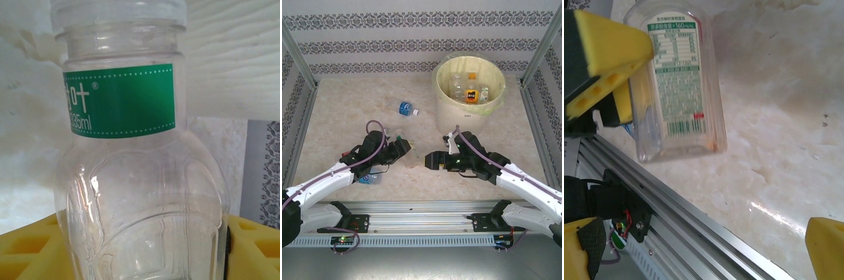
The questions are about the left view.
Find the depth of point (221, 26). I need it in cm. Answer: 23.8 cm
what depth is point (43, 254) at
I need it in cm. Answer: 6.3 cm
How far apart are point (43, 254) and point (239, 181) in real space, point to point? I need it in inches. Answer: 24.5 in
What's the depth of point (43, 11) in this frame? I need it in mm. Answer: 195 mm
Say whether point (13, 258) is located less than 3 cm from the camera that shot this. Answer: no
